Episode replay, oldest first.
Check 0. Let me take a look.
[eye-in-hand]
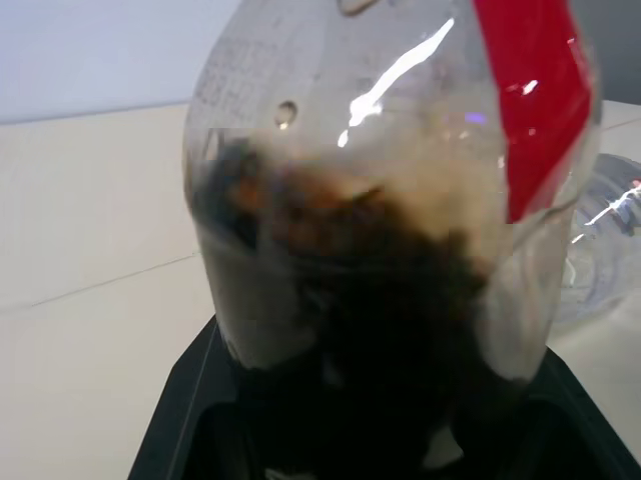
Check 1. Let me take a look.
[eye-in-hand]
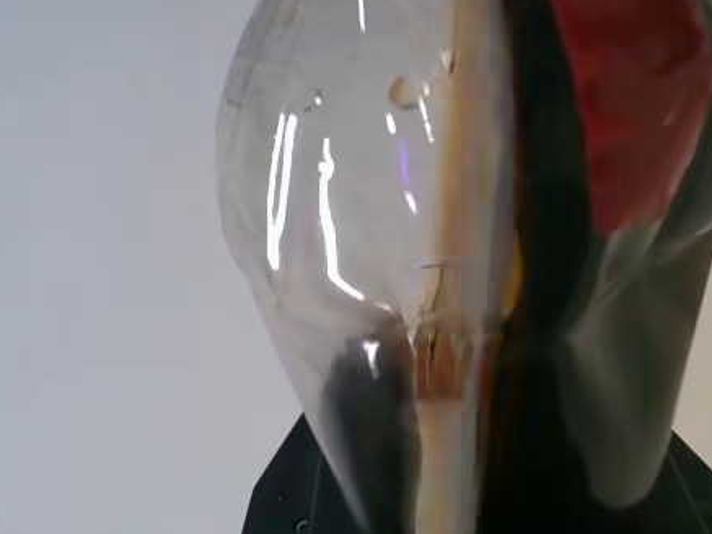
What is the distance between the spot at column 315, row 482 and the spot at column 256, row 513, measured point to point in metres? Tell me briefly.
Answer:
0.007 meters
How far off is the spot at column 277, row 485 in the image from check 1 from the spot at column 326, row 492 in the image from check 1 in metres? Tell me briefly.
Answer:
It's about 0.006 meters.
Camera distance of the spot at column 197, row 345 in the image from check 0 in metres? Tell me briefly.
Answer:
0.074 meters.
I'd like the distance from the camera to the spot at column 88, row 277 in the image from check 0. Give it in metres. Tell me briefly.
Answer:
Roughly 0.215 meters from the viewpoint.
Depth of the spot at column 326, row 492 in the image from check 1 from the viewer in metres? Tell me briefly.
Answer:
That's 0.069 meters.
